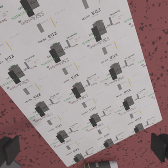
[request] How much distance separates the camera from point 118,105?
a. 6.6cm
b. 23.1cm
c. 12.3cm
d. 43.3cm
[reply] b
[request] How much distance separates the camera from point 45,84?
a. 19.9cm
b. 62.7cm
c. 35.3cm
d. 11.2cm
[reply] a
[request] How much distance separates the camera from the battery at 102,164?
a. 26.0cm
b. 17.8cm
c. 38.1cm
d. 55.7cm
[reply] a
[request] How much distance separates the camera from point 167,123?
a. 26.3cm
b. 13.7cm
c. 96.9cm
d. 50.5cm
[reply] a
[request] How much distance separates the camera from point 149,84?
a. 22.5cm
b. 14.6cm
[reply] a
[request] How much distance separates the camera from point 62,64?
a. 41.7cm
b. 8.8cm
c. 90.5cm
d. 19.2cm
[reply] d
